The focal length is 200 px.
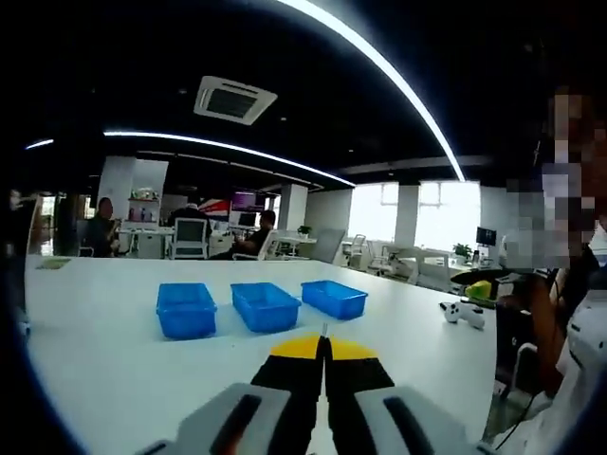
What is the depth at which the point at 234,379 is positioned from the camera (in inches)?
8.24

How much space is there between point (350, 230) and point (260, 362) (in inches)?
203.92

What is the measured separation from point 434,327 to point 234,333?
1.579 feet

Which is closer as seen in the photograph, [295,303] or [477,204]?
[295,303]

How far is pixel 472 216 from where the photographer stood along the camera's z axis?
3.25 metres

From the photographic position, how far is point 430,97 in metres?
1.62

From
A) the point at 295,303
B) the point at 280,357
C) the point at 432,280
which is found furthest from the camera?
the point at 432,280

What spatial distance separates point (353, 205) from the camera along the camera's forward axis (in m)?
5.32

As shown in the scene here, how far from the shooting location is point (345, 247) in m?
4.43

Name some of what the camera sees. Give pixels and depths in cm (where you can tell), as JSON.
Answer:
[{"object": "white game controller", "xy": [462, 313], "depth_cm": 43.8}, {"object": "white desk", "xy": [104, 351]}]

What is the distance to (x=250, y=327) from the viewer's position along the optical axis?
363mm

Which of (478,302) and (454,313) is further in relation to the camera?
(478,302)

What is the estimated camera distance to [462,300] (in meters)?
0.63

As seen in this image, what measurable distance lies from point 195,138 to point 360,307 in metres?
4.01

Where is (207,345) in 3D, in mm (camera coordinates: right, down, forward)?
(-191, 172, 275)

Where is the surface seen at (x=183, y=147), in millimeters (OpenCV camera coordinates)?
(-2880, -2095, 3189)

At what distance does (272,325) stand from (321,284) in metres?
0.28

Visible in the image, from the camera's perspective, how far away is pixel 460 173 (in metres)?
3.08
